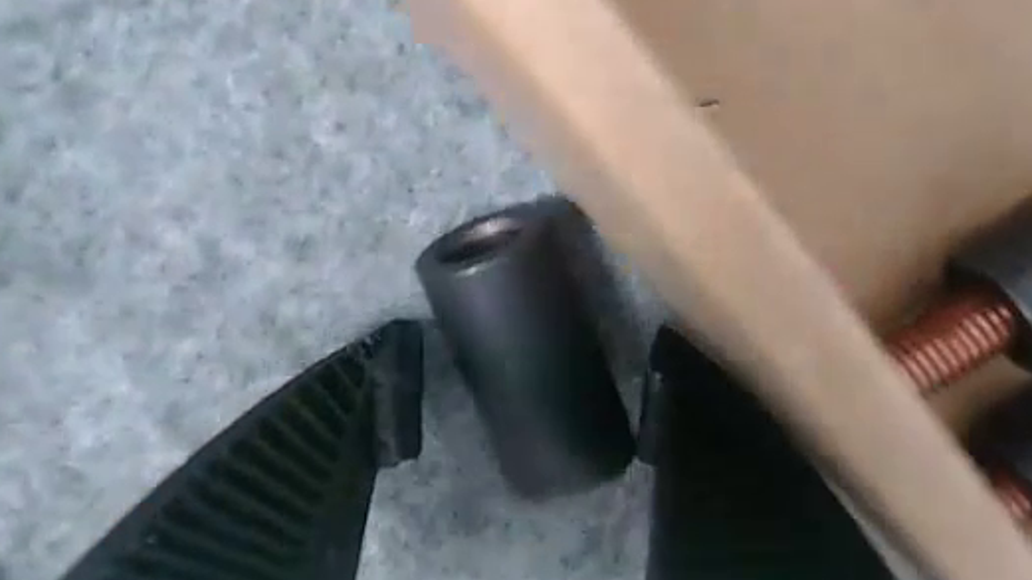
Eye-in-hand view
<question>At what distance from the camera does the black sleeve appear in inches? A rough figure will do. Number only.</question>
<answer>4</answer>
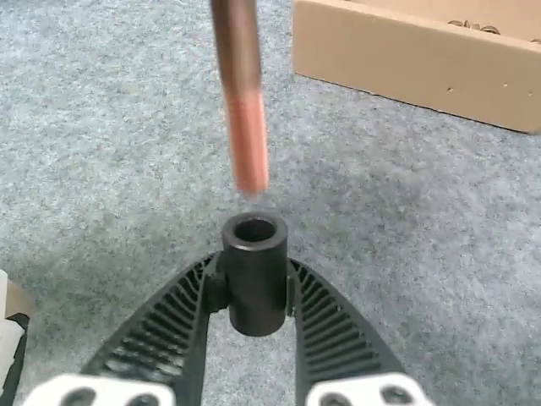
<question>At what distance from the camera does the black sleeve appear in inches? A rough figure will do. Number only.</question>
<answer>5</answer>
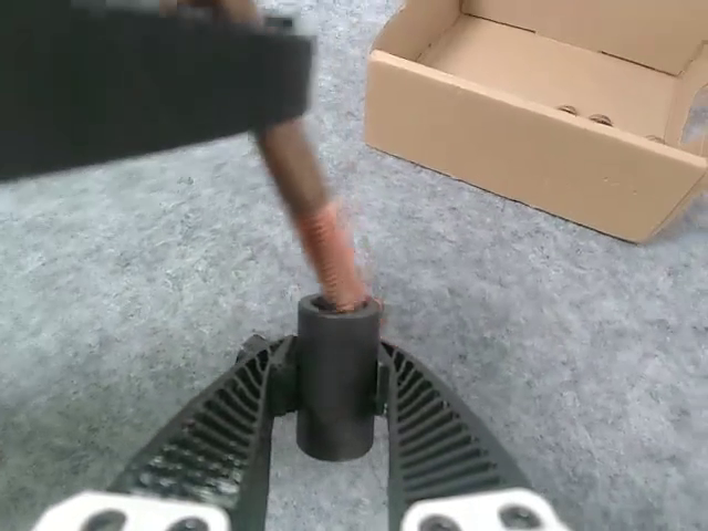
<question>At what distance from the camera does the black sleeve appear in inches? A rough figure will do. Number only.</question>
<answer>5</answer>
